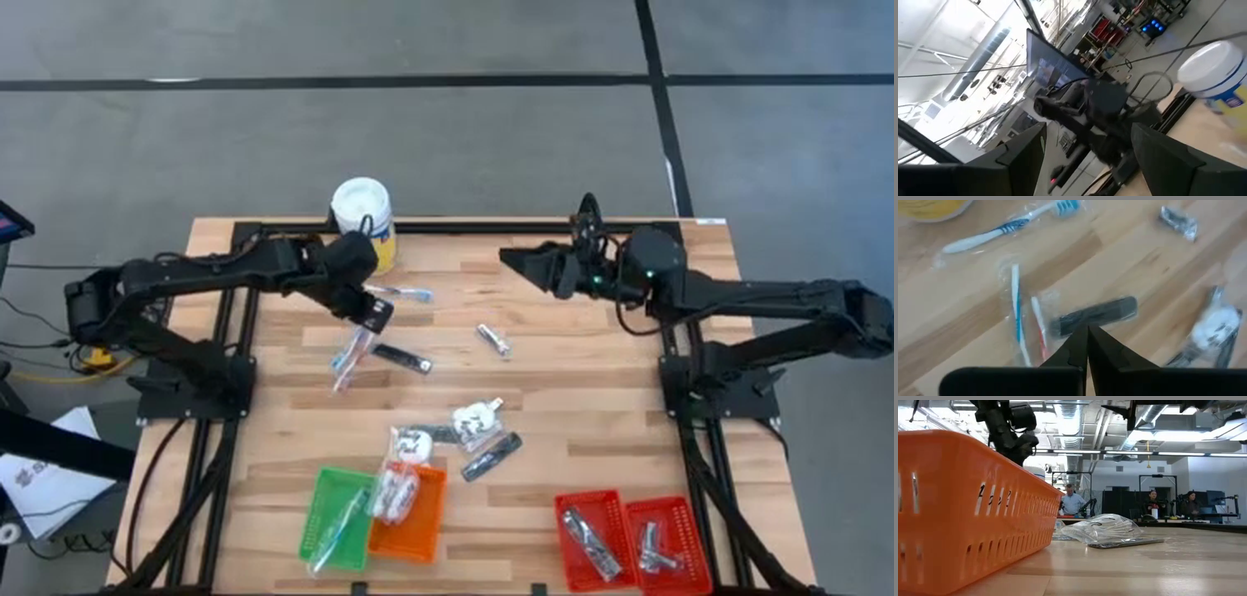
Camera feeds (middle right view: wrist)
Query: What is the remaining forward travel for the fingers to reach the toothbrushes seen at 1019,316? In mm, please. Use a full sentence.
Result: Along where the gripper points, the separation between its tips and the toothbrushes seen at 1019,316 is 92 millimetres.
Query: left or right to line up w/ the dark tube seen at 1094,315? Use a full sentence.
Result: Relative to the gripper, the dark tube seen at 1094,315 is on the right.
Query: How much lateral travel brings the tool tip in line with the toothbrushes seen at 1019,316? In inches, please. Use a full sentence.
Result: The TCP must translate sideways to align with the toothbrushes seen at 1019,316, by 3 inches to the left.
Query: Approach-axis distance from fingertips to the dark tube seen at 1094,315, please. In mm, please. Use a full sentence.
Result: The fingertips would draw even with the dark tube seen at 1094,315 after a forward move of 120 millimetres.
